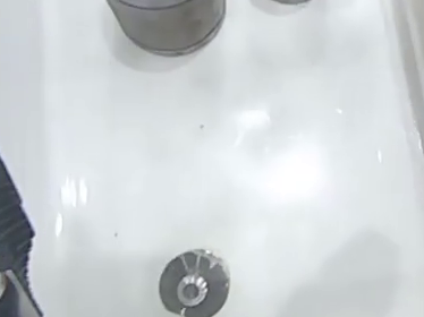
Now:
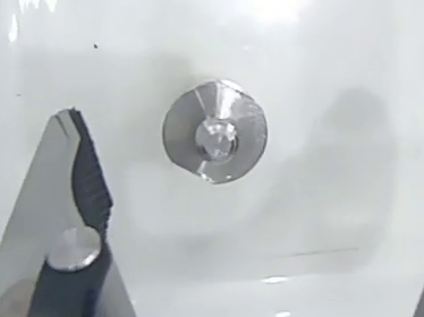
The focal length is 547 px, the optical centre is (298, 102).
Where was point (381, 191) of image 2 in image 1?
out of view
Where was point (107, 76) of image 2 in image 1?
[121, 256]
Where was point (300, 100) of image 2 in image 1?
[263, 260]
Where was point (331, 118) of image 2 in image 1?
[288, 271]
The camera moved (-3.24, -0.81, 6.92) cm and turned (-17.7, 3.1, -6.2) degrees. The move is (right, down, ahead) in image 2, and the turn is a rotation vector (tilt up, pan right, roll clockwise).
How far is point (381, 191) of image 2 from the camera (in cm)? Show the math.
In image 1: out of view, so can't triangulate
Depth ≈ 18.5 cm
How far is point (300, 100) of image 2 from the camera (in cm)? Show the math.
In image 1: (263, 260)
Lens distortion: small
Without the rotation = (263, 260) rotated by (17.7, -3.1, 6.2) degrees = (228, 81)
Disparity in x = 228 - 300 = -72 px
Pixels from centre = 228 - 298 = -70 px
Depth = (focal length × move right - pixels from centre × move ahead) / disparity = (547 × (-3.24) - (-70) × 6.92) / (-72) = (-1772.28 - (-484.4)) / (-72) = -1287.88 / (-72) = 17.9 cm
